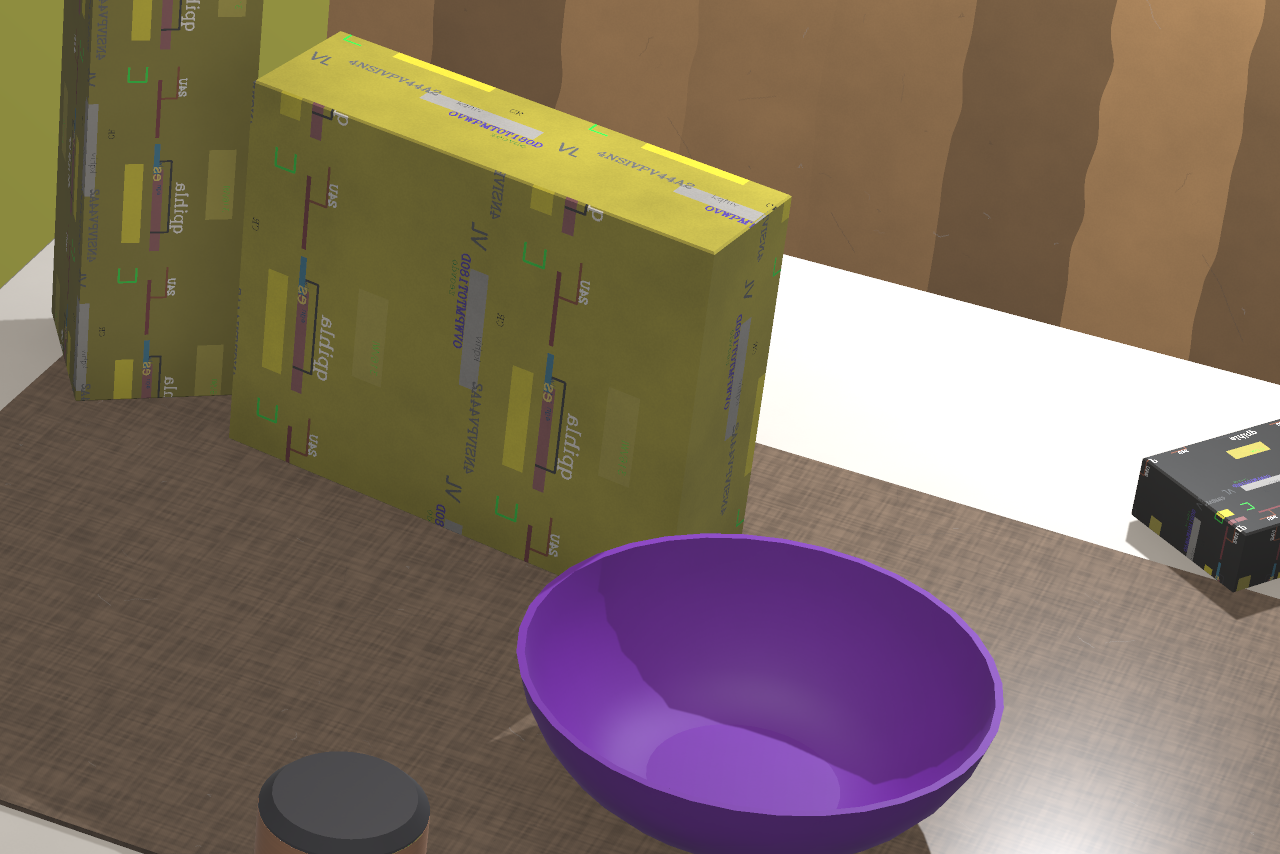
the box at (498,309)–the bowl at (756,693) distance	0.18 m
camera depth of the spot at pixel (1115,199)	1.98 m
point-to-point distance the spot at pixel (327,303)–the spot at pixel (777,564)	0.21 m
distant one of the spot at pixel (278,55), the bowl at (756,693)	the spot at pixel (278,55)
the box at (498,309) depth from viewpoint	1.54 m
